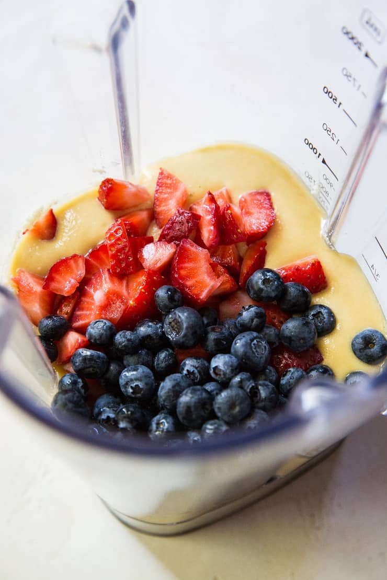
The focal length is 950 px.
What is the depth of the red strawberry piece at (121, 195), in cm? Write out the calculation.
Opposite edges: (97, 191), (151, 202)
Actual span ≈ 2.7 cm
Span in pixels = √((151 − 97)² + (202 − 191)²) = 55 px
Distance = focal length × actual span ÷ span in pixels = 950 × 2.7 ÷ 55 = 46.6 cm
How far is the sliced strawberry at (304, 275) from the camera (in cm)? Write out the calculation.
Opposite edges: (284, 282), (323, 268)
Actual span ≈ 1.9 cm
Span in pixels = √((323 − 284)² + (282 − 268)²) = 41 px
Distance = focal length × actual span ÷ span in pixels = 950 × 1.9 ÷ 41 = 44.0 cm
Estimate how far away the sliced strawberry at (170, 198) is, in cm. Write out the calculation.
Opposite edges: (169, 172), (159, 228)
Actual span ≈ 2.8 cm
Span in pixels = √((169 − 159)² + (228 − 172)²) = 57 px
Distance = focal length × actual span ÷ span in pixels = 950 × 2.8 ÷ 57 = 46.7 cm
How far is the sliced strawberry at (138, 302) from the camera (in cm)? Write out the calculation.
Opposite edges: (144, 269), (131, 328)
Actual span ≈ 2.7 cm
Span in pixels = √((144 − 131)² + (328 − 269)²) = 60 px
Distance = focal length × actual span ÷ span in pixels = 950 × 2.7 ÷ 60 = 42.8 cm
